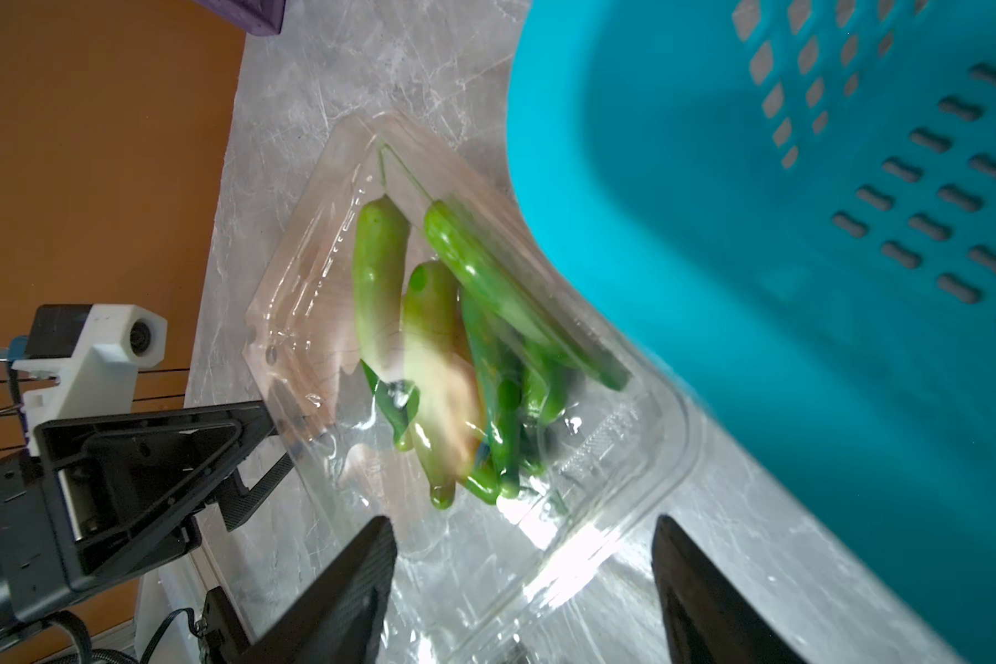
### Do the gripper's fingertips sit more than 19 centimetres away from the container at [492, 563], measured in a straight line?
No

### If the teal basket at [872, 192] stays perfectly still, does the gripper have to move to the right to line up with it?
Yes

### Considering only up and down in the image, which one takes the gripper away from the teal basket at [872, 192]?
Down

### Taking the teal basket at [872, 192] as the reference, is the container at [492, 563] closer or farther from the camera's point of view?
Farther

